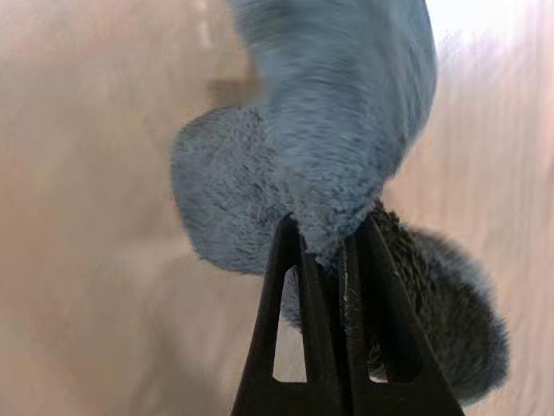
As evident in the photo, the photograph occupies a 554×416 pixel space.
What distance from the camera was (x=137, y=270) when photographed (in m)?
0.321

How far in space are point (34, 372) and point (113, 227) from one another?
0.442 feet

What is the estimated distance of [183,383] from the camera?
361 millimetres

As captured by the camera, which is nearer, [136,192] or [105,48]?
[105,48]

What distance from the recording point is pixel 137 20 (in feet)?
0.862

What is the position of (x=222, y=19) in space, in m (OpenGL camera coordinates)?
(-0.027, 0.095, -0.264)

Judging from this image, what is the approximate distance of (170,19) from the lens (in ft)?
0.863

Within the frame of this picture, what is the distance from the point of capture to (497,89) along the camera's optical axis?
28.1 cm

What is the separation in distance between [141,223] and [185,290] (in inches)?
2.11

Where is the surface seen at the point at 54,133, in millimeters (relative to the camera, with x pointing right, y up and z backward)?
(-123, 41, -285)

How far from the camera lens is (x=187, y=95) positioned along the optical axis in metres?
0.278

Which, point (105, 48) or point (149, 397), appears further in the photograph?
point (149, 397)

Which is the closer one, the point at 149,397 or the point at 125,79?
the point at 125,79

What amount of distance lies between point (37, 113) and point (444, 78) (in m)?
0.221

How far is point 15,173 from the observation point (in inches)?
11.60

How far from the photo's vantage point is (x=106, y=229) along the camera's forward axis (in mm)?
310

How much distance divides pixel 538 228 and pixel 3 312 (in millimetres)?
348
